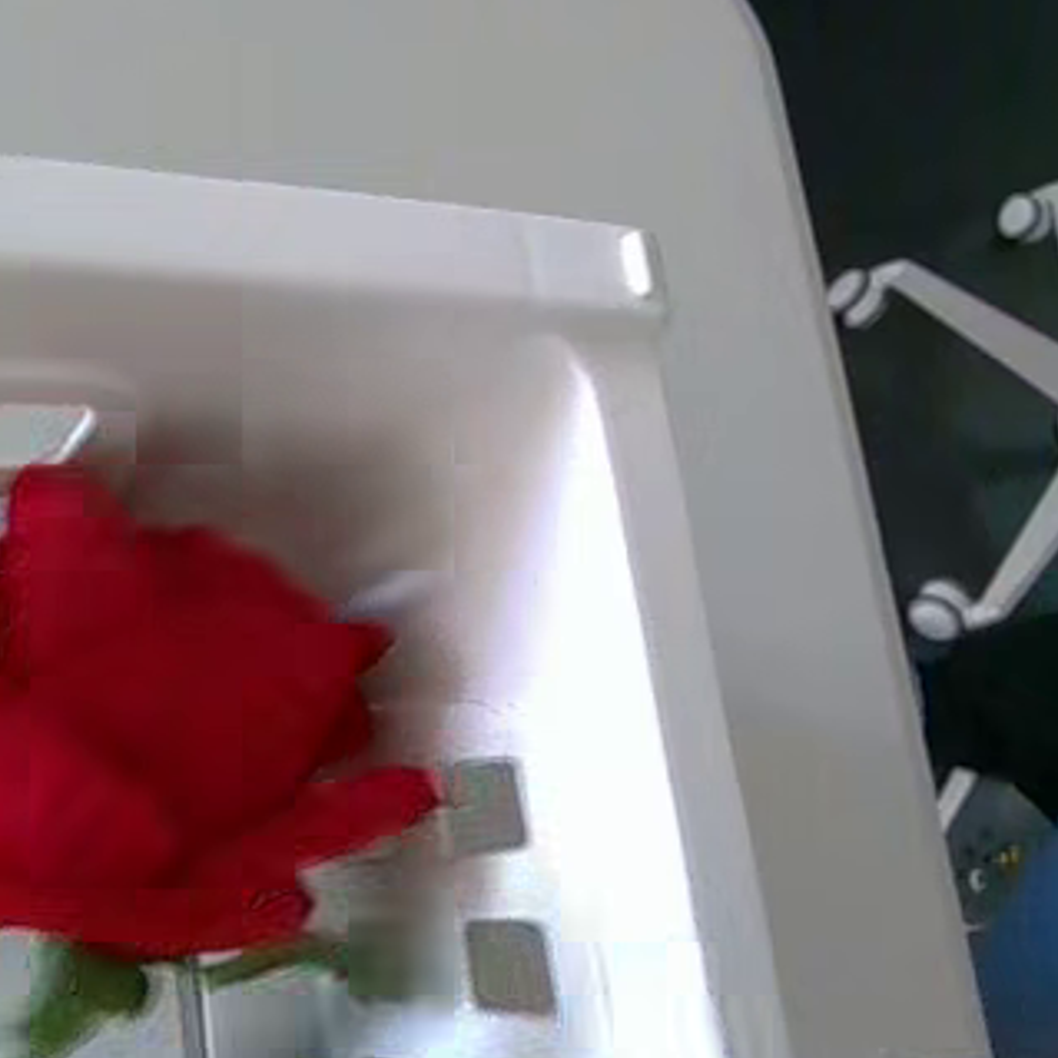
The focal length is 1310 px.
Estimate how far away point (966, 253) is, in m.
1.67
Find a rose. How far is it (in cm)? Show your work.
Position in the image: (101, 724)
Opposite edges: (46, 930), (270, 566)
Span in the image = √((270 − 46)² + (930 − 566)²) = 427 px
Real span ≈ 6.2 cm
Distance from the camera = focal length × real span / span in the image = 1310 × 6.2 / 427 = 19.0 cm
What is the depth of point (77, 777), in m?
0.19
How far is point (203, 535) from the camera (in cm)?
20.8
